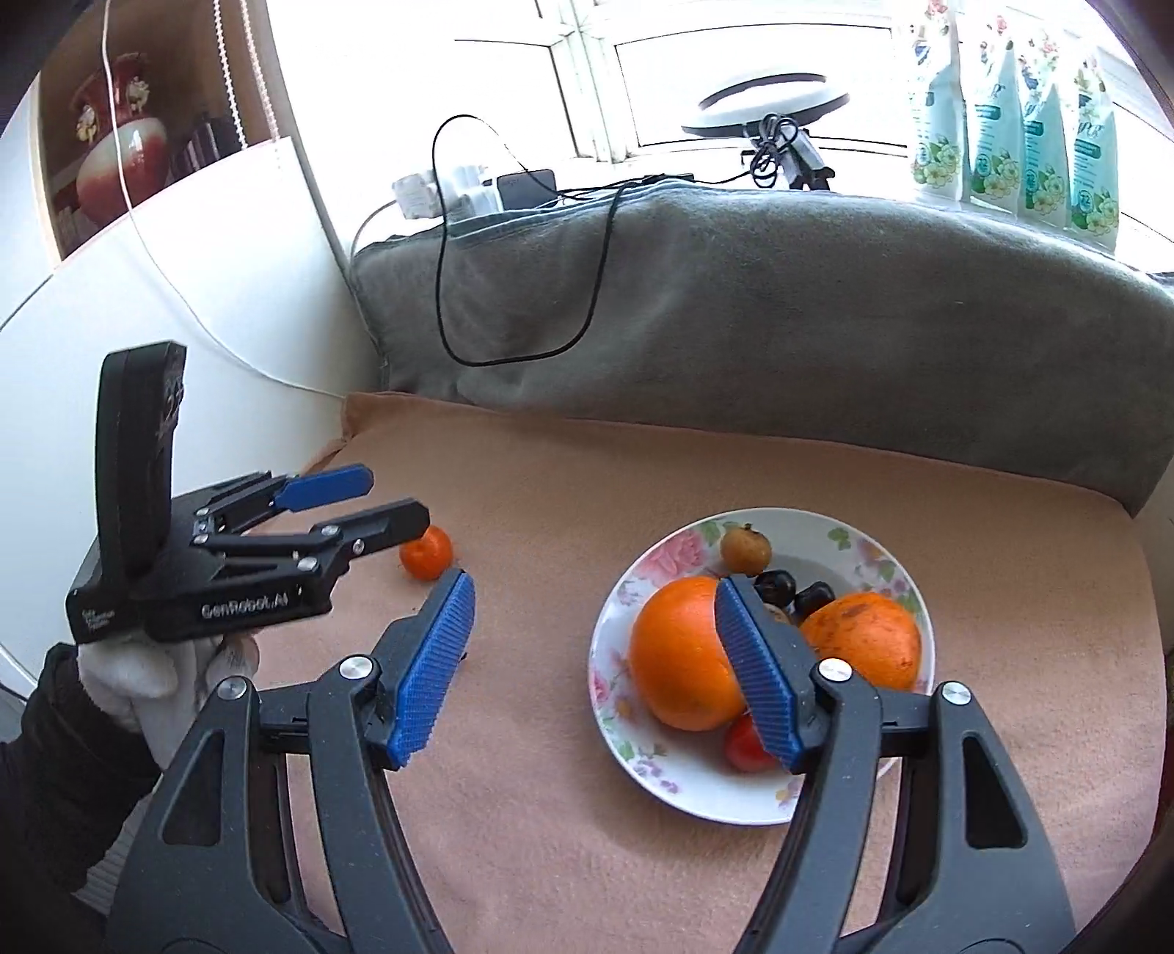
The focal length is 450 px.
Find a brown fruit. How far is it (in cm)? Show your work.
Pixel: (748, 555)
Edges: (727, 568), (762, 534)
Size in pixels = sqrt((762 - 727)^2 + (568 - 534)^2) = 49 px
Physical size: about 2.7 cm
Distance = focal length * physical size / size in pixels = 450 * 2.7 / 49 = 24.8 cm
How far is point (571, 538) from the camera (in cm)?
32.2
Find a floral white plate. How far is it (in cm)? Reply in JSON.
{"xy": [682, 770], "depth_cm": 17.1}
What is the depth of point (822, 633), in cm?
16.5
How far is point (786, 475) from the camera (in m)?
0.305
